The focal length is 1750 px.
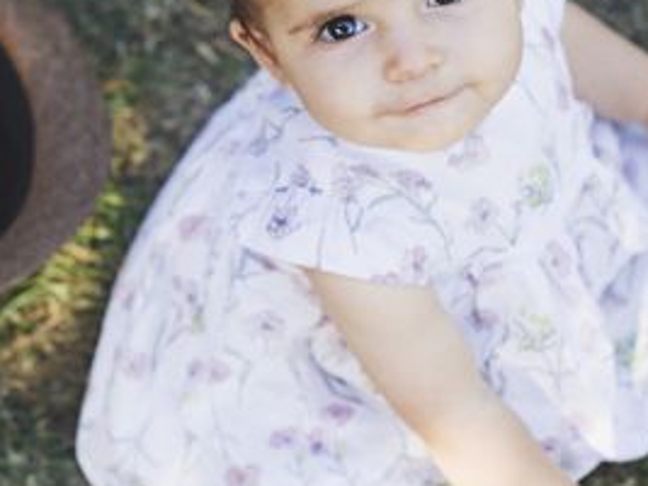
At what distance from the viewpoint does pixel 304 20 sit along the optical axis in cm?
148

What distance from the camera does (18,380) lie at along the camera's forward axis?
215 cm

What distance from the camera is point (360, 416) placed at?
6.10 ft

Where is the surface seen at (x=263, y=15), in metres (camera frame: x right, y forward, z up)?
(-0.05, 1.51, 0.20)

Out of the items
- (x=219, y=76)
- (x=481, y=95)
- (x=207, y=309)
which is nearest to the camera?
(x=481, y=95)

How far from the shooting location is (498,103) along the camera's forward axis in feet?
5.49

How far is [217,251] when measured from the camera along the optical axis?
1816 millimetres

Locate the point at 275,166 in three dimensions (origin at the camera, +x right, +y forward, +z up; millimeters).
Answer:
(-46, 1666, 73)

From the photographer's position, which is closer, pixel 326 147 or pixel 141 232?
pixel 326 147

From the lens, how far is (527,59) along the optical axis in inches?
69.3

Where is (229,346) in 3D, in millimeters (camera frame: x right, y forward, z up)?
(-99, 1828, -108)

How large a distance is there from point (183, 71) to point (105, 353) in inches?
19.3

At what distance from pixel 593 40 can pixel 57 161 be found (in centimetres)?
63

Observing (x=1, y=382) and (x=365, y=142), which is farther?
(x=1, y=382)

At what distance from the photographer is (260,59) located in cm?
158

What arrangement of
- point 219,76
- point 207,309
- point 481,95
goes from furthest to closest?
point 219,76, point 207,309, point 481,95

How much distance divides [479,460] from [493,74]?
0.41 metres

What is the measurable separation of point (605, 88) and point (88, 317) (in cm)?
70

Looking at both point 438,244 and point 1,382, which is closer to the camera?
point 438,244

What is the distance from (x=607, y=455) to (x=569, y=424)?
0.06m

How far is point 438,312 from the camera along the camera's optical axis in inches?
65.5

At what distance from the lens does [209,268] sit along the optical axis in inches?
72.1

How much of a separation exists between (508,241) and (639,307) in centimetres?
29
